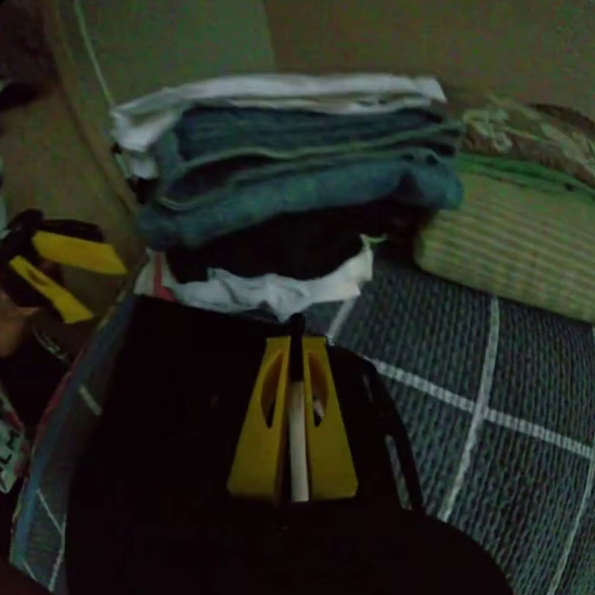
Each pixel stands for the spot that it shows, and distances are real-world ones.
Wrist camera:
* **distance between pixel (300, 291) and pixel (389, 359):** 11.9 centimetres
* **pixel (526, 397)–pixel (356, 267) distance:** 23.0 centimetres
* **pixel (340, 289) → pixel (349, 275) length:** 2.1 centimetres
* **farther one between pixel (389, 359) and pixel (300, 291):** Pixel (300, 291)
